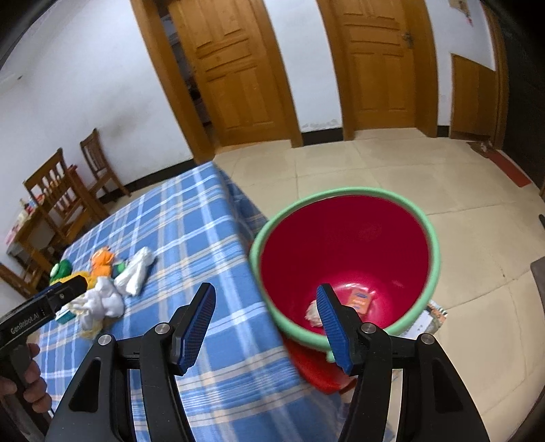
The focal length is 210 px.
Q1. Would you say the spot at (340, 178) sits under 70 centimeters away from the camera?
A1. nope

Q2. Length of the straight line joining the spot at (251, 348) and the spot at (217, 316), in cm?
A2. 4.9 centimeters

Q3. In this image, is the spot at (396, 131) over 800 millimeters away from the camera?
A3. yep

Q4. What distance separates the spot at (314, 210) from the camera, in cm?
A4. 33.6 centimeters

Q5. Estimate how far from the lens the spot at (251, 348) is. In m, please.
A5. 0.159 meters

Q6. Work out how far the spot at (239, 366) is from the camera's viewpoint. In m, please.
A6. 0.149 meters

